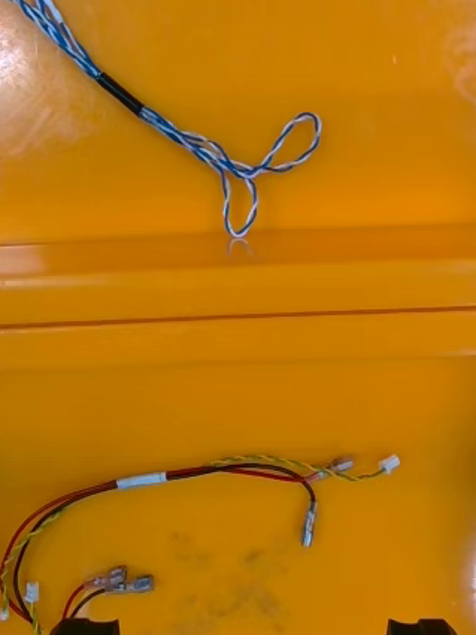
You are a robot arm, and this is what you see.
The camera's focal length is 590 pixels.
Operator: how far apart pixel (109,233) and pixel (379,453)
[1] 5.9 inches [2] 9.9 inches [3] 2.1 inches [4] 3.5 inches
Robot: [1] 5.9 inches
Operator: What's the distance to pixel (199,401) from the camera position?
[1] 10.1 inches [2] 5.8 inches
Robot: [1] 10.1 inches
Operator: What is the distance between pixel (402,183) and pixel (279,298), measured point to point?
[1] 3.4 inches [2] 0.9 inches [3] 0.4 inches [4] 1.7 inches
Robot: [1] 3.4 inches
Operator: Where along the depth axis is pixel (402,183), counting from the camera?
[1] 9.1 inches [2] 4.9 inches [3] 2.7 inches [4] 1.4 inches
Robot: [1] 9.1 inches
Operator: distance from camera to pixel (379,453)?
[1] 15.7 inches [2] 10.2 inches
Robot: [2] 10.2 inches
Operator: Find the depth of pixel (166,84).
[1] 9.0 inches [2] 19.7 inches
Robot: [1] 9.0 inches
Operator: Judging from the image, how far is pixel (381,293) from pixel (166,84)?
[1] 7.1 inches [2] 4.6 inches
Robot: [2] 4.6 inches
Operator: is pixel (279,298) behind pixel (109,233) depth-wise
[1] No [2] Yes
Robot: [1] No
